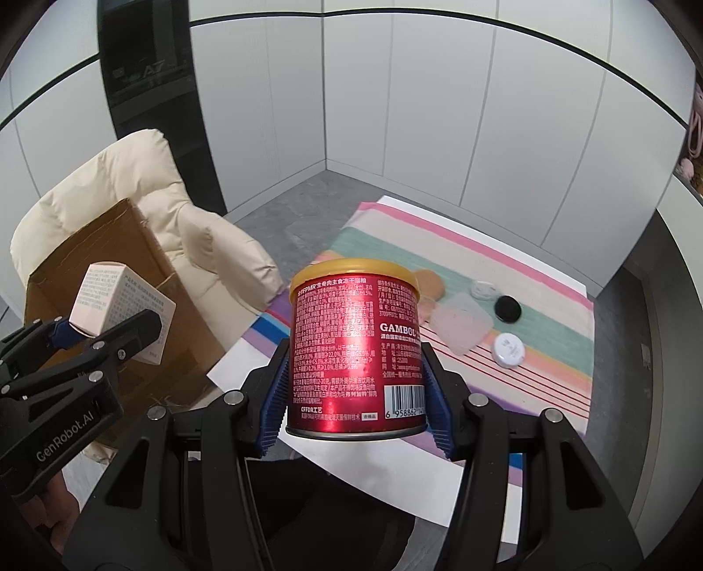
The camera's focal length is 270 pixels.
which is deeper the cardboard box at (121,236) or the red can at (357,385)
cardboard box
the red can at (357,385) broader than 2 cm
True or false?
True.
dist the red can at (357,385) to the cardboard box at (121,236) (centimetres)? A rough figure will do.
54
